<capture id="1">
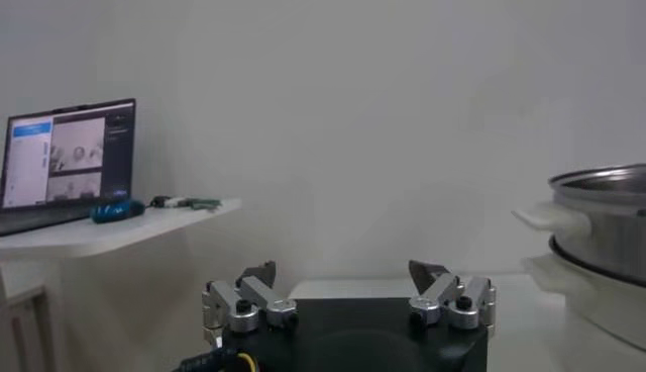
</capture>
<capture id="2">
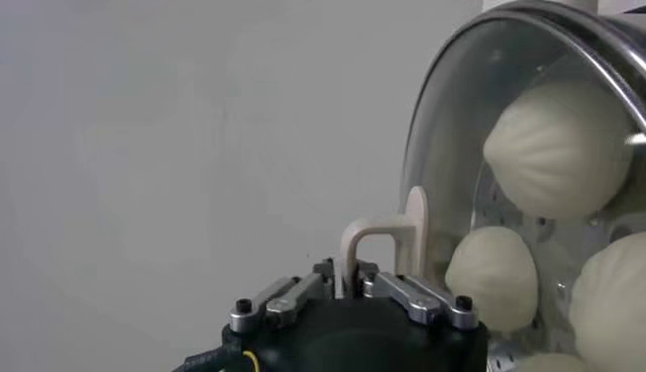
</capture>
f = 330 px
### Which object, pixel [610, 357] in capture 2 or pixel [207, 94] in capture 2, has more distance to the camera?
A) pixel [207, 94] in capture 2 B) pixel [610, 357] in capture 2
A)

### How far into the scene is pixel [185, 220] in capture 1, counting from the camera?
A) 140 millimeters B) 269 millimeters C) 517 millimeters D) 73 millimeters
C)

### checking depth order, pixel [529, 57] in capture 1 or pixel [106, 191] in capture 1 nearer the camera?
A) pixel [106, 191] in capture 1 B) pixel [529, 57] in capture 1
B)

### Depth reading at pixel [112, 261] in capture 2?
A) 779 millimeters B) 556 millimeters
B)

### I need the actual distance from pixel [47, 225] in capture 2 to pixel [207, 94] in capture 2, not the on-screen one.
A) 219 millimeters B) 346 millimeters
B)

